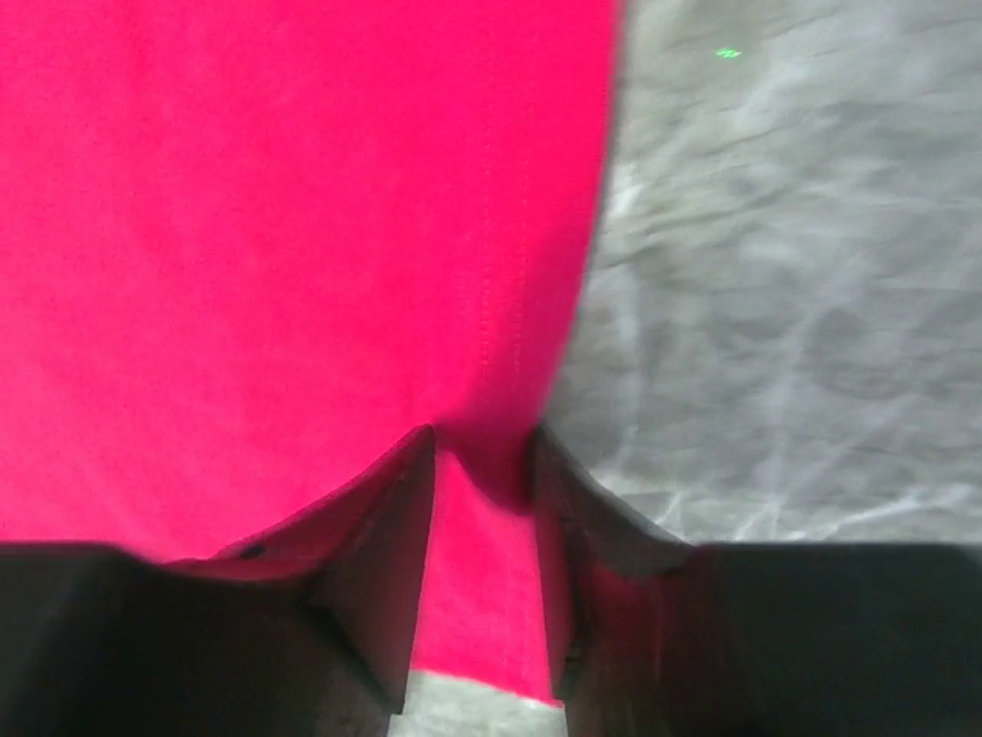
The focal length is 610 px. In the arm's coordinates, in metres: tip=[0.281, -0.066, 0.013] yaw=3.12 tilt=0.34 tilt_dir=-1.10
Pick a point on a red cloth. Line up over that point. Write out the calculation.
Red cloth: pixel (298, 221)
Where the gripper would land: (481, 440)
Gap right in the image: about -0.036 m
Gap up in the image: about 0.054 m
Image right, in the arm's axes = (cos(yaw), sin(yaw)) = (cos(3.12), sin(3.12)) = (-1.000, 0.022)
Image up, in the arm's axes = (-sin(yaw), cos(yaw)) = (-0.022, -1.000)
Move = gap right * image right + gap up * image up = -0.036 * (-1.000, 0.022) + 0.054 * (-0.022, -1.000) = (0.035, -0.055) m
New position = tip + move = (0.281, -0.066) + (0.035, -0.055) = (0.316, -0.121) m
Length of the move = sqrt(0.035^2 + (-0.055)^2) = 0.065 m
Already lined up (within 0.02 m)? 0.065 >= 0.02, so no
